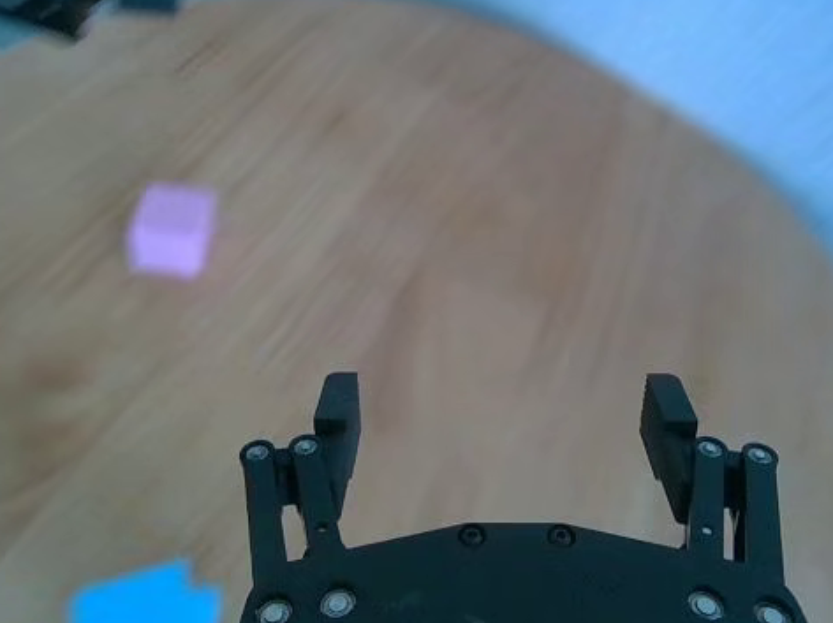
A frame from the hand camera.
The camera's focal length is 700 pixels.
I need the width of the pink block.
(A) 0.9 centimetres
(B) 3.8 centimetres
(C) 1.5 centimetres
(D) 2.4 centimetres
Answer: B
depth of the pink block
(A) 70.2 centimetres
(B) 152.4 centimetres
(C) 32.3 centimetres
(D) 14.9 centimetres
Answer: C
